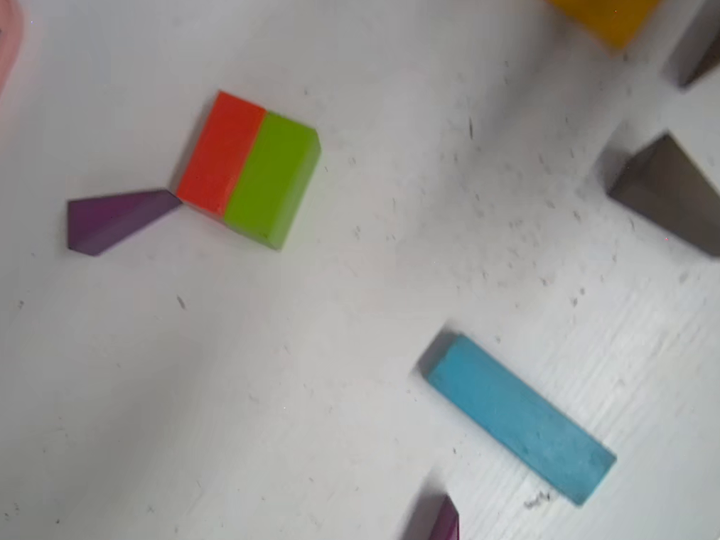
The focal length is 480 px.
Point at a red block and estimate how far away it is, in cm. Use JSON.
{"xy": [233, 120], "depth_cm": 25.7}
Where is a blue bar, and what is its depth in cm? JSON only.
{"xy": [465, 374], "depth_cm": 24.1}
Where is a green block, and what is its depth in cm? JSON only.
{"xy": [281, 165], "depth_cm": 25.1}
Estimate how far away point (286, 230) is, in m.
0.269
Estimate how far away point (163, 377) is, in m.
0.281
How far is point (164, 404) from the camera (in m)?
0.279
